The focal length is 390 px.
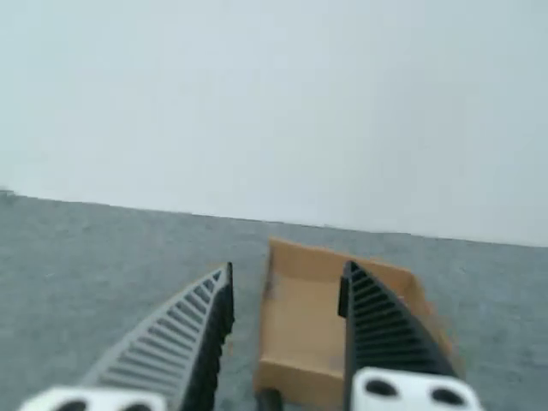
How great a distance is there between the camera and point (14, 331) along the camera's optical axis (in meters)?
0.289

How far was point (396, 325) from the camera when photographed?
3.52 inches

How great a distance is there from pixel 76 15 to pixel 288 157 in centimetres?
27.6

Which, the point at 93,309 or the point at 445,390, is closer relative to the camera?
the point at 445,390

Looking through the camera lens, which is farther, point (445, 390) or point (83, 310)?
point (83, 310)

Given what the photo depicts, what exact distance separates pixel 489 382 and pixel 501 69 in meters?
0.360

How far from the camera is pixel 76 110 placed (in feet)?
1.420

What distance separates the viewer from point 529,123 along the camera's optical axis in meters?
0.522

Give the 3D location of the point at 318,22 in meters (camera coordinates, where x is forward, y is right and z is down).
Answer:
(0.422, 0.050, -0.202)

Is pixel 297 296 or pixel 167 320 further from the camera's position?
pixel 297 296

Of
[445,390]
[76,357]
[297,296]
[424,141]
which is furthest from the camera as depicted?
[424,141]

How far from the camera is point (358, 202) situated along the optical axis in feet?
1.841

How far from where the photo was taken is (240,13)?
405mm

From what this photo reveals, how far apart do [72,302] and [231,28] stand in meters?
0.308

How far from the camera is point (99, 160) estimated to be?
468 millimetres

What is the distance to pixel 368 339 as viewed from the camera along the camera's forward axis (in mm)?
87

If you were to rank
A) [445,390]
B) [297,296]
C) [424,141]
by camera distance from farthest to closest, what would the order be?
1. [424,141]
2. [297,296]
3. [445,390]

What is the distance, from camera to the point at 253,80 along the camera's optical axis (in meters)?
0.443

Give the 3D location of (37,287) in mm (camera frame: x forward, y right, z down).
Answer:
(332, -201, 68)

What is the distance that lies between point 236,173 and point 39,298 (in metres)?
0.264

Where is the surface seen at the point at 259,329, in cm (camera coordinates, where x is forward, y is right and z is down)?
(33.7, -1.1, 10.5)

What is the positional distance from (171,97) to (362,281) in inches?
15.31

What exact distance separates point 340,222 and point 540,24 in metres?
0.342
